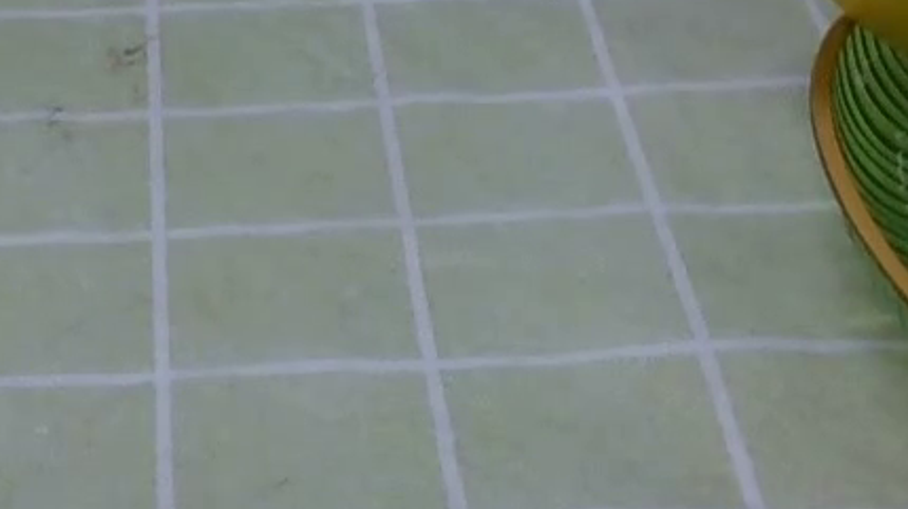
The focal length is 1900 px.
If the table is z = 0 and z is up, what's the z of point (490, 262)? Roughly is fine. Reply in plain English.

Relative to the table, the height of point (490, 262) is 0 centimetres.

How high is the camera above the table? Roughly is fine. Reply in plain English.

The lens's height over the table is 23 centimetres.

